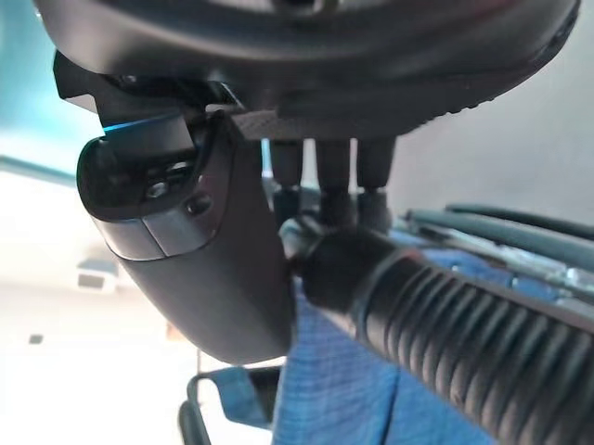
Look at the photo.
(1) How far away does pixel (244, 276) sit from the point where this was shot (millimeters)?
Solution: 70
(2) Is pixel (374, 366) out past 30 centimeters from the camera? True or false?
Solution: False.
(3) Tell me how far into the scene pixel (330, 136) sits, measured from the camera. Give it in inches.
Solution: 2.8
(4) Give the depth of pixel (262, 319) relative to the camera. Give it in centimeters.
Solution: 8.0
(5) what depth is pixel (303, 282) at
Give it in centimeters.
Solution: 8.7
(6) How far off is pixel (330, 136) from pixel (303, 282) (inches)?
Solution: 1.7
